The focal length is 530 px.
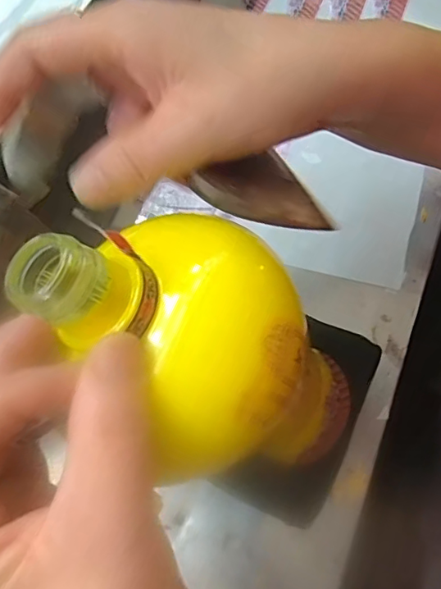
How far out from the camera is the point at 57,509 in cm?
16.0

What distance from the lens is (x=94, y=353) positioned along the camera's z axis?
0.172m

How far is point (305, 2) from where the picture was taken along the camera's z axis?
1.590 feet

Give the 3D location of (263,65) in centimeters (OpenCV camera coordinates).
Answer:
(1.7, -8.6, 18.7)

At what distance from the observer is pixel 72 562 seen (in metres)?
0.155

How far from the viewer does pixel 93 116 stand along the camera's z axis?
0.239 m

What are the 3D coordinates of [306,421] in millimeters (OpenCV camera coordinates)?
(48, 65, 284)

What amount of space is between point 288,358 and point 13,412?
0.284 feet

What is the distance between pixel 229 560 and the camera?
38.7 cm

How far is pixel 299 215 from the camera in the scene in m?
0.212

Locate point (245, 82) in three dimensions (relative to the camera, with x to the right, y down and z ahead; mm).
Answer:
(10, -79, 189)

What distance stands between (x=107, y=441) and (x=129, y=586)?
0.037 metres

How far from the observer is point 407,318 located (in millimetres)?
397

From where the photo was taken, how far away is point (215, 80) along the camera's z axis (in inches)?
7.45
